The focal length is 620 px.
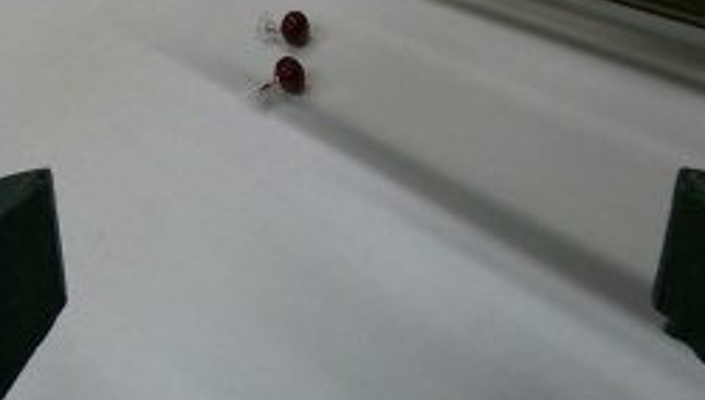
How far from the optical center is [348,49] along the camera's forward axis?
0.649 feet

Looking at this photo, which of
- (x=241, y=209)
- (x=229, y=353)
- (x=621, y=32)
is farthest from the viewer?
(x=621, y=32)

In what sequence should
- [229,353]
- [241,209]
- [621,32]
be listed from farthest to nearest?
1. [621,32]
2. [241,209]
3. [229,353]

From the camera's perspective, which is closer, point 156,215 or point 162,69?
point 156,215

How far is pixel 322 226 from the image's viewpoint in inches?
6.28

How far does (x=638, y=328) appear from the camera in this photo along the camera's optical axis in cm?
13.5

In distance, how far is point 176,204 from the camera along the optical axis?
16.9cm

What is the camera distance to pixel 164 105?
0.636 ft

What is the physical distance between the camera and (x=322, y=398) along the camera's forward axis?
13.4cm

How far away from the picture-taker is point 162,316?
15.0cm

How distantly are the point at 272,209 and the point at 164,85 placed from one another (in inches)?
2.66

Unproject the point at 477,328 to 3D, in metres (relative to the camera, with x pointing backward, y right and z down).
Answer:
(-0.139, 0.027, 0.028)

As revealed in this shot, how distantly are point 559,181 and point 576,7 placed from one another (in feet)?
0.231

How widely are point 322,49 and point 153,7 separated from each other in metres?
0.077

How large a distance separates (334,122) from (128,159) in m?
0.064

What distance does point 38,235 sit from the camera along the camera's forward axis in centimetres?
7.4

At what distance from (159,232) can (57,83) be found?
0.085 m

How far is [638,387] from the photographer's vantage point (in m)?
0.129

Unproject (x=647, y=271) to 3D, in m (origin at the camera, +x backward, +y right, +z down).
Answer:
(-0.142, 0.064, 0.015)

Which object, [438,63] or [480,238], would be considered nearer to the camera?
[480,238]

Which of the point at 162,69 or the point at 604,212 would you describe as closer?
the point at 604,212

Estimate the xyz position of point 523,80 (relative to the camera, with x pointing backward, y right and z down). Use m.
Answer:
(-0.180, 0.049, -0.035)

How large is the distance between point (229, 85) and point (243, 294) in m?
0.076
